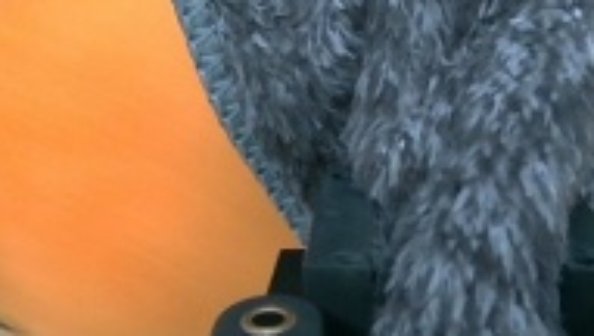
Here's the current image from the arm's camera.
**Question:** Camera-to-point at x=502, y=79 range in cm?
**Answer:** 8.5

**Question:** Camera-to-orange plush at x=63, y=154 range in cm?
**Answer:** 14.6

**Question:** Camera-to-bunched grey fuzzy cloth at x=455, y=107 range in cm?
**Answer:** 8.7

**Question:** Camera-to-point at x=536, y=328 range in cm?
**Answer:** 7.0

